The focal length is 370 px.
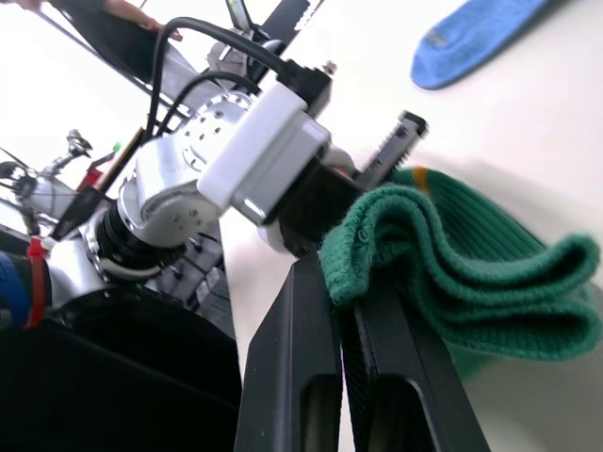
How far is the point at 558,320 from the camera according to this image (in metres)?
0.070

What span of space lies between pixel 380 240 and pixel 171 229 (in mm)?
200

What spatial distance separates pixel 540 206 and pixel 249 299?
225 millimetres

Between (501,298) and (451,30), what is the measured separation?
27.1cm

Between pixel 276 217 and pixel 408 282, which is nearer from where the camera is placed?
pixel 408 282

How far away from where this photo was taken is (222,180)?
12.4 cm

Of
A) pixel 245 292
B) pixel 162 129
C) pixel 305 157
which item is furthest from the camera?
pixel 245 292

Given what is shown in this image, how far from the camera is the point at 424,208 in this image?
0.241 ft

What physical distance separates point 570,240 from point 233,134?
0.327 feet

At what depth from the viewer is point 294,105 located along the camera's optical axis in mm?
125

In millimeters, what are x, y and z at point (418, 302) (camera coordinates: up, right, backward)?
(-15, 23, -72)

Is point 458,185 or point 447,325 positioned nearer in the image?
point 447,325

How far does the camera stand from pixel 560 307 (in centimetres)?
6.5

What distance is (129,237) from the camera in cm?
27.0

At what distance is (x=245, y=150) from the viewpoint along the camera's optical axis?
124mm

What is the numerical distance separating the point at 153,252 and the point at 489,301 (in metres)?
0.264

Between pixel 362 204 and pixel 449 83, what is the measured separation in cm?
22.1

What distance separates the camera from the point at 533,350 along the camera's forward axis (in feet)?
0.230

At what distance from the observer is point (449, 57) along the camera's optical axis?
10.04 inches

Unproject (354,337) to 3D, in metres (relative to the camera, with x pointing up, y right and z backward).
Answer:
(-0.020, 0.010, -0.065)

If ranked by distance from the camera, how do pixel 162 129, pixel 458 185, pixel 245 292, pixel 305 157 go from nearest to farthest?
1. pixel 305 157
2. pixel 458 185
3. pixel 162 129
4. pixel 245 292

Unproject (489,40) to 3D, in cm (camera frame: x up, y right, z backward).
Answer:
(12.3, 12.5, -23.8)

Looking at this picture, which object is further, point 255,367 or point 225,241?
point 225,241
